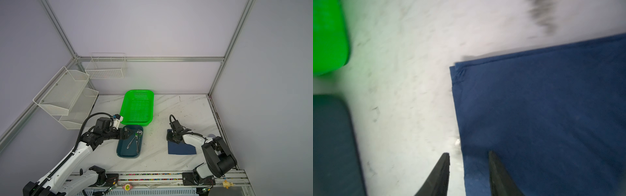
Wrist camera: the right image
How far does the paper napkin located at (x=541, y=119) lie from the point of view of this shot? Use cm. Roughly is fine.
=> 8 cm
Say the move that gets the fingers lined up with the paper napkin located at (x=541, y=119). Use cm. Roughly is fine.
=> right 5 cm, up 4 cm
